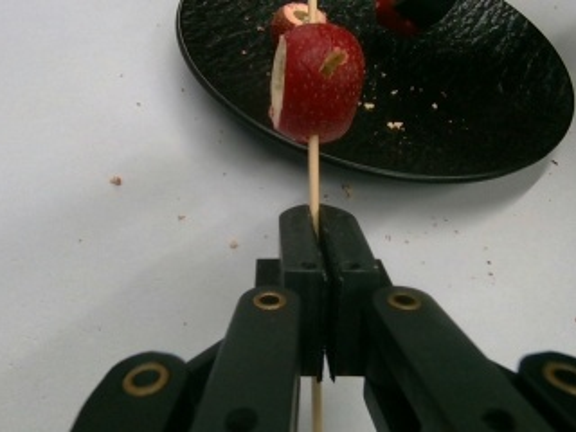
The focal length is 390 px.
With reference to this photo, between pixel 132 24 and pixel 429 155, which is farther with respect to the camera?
pixel 132 24

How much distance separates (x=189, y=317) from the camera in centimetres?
13.1

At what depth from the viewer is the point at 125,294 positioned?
132 millimetres

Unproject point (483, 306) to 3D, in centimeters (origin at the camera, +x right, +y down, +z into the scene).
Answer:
(7.4, 3.4, 14.9)

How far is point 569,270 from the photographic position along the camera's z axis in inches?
6.49

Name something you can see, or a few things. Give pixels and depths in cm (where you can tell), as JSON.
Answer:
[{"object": "thin wooden skewer", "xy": [310, 171]}, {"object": "black round plate", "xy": [470, 99], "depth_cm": 20.5}]

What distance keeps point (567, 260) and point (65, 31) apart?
0.890ft

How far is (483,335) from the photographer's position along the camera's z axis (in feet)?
0.469

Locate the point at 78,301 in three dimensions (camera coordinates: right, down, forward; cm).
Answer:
(-7.1, 2.9, 12.8)

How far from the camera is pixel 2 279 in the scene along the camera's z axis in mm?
128

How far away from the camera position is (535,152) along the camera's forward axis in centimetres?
17.1

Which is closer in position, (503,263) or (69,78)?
(503,263)

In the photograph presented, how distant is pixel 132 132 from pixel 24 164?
45mm

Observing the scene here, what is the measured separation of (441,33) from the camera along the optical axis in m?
0.240

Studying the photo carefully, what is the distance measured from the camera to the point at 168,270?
0.139 m

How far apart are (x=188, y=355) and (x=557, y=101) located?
0.682ft

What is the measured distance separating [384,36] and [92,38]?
0.165 meters

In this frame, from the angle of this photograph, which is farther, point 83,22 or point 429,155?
point 83,22
